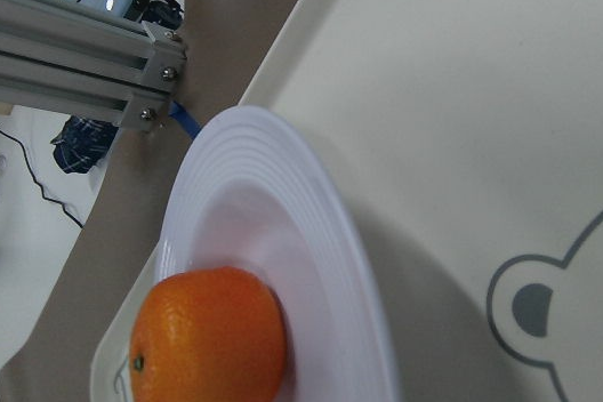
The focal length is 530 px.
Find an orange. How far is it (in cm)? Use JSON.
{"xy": [209, 351], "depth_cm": 18.8}
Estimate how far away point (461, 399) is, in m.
0.188
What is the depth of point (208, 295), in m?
0.202
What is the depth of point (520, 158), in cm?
18.4
